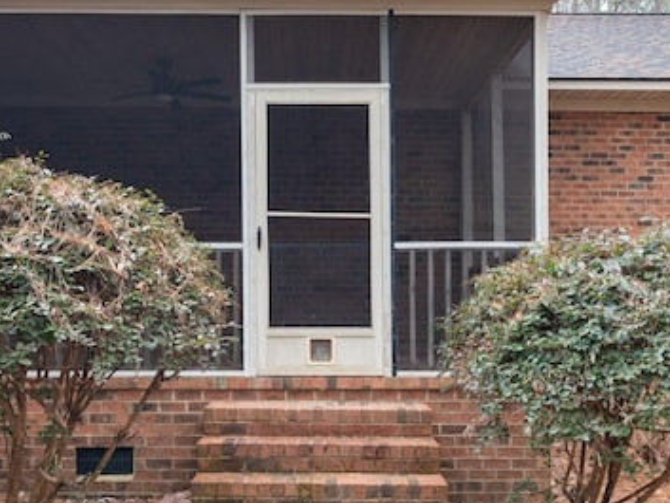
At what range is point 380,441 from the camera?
14.8ft

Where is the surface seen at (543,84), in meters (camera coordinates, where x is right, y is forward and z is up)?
(1.34, 5.21, 1.08)

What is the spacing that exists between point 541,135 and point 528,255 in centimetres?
115

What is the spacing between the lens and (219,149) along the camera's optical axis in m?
8.89

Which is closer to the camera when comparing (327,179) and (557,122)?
(557,122)

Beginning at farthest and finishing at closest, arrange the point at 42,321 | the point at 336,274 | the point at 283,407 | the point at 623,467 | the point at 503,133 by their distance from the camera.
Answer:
the point at 336,274, the point at 503,133, the point at 283,407, the point at 623,467, the point at 42,321

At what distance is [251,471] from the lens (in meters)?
4.37

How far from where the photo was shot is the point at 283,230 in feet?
27.9

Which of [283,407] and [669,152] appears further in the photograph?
[669,152]

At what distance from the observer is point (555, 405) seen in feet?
12.1

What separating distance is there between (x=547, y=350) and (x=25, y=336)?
234 centimetres

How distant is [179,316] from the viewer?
3.63 metres

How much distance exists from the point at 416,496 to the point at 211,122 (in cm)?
566

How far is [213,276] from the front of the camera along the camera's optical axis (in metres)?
4.11

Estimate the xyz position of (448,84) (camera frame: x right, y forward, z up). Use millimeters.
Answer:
(1045, 7409, 1538)

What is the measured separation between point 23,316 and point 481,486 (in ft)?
9.64

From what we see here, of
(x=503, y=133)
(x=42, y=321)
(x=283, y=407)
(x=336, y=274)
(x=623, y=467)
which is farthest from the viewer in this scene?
(x=336, y=274)

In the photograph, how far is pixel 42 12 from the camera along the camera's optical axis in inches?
201

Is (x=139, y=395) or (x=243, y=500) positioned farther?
(x=139, y=395)

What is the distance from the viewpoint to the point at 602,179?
6856 mm

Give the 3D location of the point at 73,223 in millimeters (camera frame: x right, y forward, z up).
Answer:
(-1159, 3531, 126)

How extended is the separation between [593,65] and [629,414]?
409 centimetres

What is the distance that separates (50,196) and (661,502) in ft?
13.7
